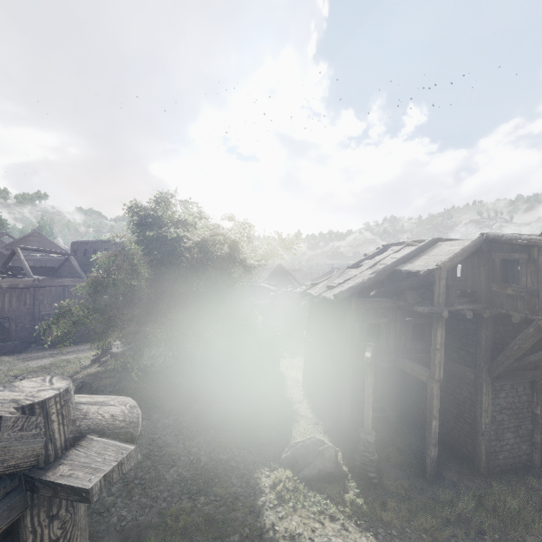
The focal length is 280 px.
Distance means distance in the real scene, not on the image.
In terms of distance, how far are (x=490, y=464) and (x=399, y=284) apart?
8.01 meters

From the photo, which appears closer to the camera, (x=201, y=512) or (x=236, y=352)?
(x=201, y=512)

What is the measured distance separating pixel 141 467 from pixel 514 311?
49.3ft

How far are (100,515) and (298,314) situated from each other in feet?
87.4

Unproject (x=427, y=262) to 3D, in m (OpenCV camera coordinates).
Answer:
(6.81, -0.34, 11.98)

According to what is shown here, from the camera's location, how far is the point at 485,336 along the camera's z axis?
1131 centimetres

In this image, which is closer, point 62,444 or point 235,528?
point 62,444

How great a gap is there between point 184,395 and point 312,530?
10.3 m

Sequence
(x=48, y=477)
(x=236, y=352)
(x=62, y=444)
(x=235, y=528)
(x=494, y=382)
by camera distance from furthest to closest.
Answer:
1. (x=236, y=352)
2. (x=494, y=382)
3. (x=235, y=528)
4. (x=62, y=444)
5. (x=48, y=477)

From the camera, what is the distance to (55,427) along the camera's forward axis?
2174mm

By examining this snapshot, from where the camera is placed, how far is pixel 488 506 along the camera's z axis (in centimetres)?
931

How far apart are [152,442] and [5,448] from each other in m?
12.0

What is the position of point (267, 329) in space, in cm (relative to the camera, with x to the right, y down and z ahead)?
(-26, 485, 2286)

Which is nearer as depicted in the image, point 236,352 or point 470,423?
point 470,423

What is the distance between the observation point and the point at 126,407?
3018mm

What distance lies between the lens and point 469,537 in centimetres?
838

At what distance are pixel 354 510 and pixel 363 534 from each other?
0.85 m

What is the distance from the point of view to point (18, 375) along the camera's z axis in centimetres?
1716

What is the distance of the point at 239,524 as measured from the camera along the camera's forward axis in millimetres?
8231

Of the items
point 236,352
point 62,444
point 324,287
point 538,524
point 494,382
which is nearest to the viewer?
point 62,444

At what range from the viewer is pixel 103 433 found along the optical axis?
103 inches

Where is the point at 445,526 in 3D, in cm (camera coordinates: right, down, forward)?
(566, 832, 893)

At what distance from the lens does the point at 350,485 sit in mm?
10324
